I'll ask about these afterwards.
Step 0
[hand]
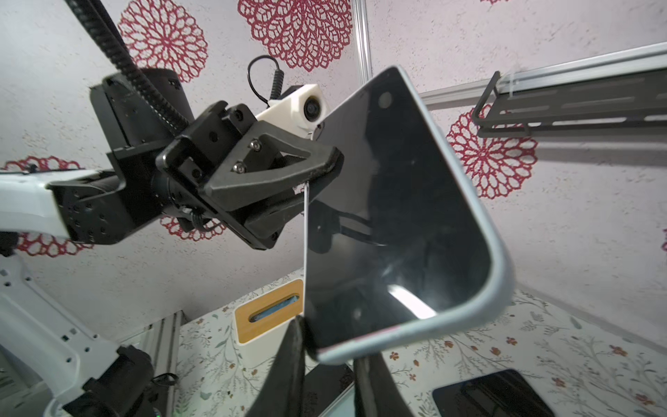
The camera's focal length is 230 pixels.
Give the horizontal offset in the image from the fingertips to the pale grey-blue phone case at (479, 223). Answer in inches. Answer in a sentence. To line the gripper up with the pale grey-blue phone case at (479, 223), it needs to move 1.8 in to the right.
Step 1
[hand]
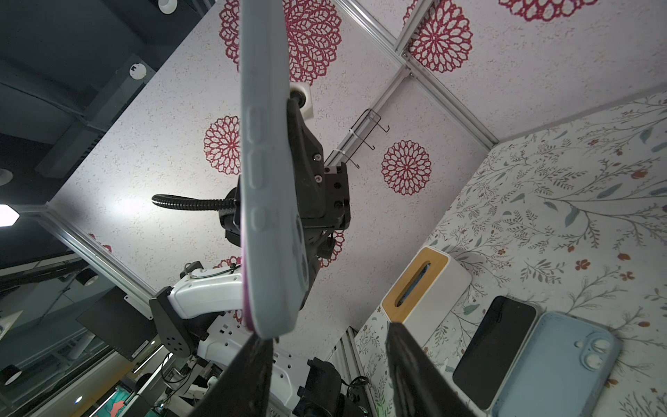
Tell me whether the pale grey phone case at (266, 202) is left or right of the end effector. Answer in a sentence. The pale grey phone case at (266, 202) is positioned to the gripper's left.
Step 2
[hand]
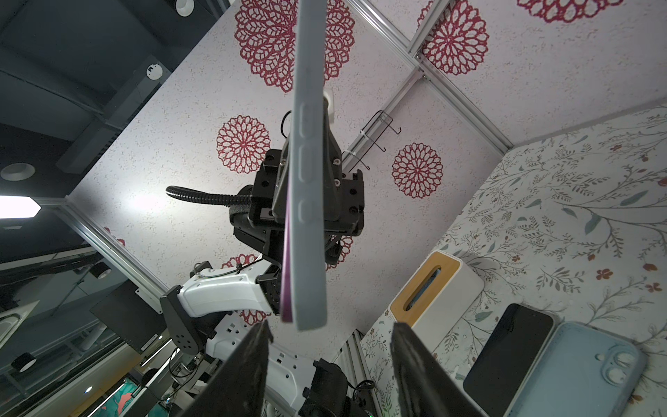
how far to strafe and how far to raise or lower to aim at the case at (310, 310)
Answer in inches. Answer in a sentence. To center the case at (310, 310) on the tool axis, the gripper moves 0.2 in to the left and 1.3 in up.
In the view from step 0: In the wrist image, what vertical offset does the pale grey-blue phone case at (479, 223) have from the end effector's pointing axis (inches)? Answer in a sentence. Relative to where the jaws point in the wrist view, the pale grey-blue phone case at (479, 223) is 2.0 in up.
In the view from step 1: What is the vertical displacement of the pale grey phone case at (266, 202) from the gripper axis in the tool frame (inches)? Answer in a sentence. The TCP, moving up or down in the tool frame to center on the pale grey phone case at (266, 202), needs to go 2.3 in up.
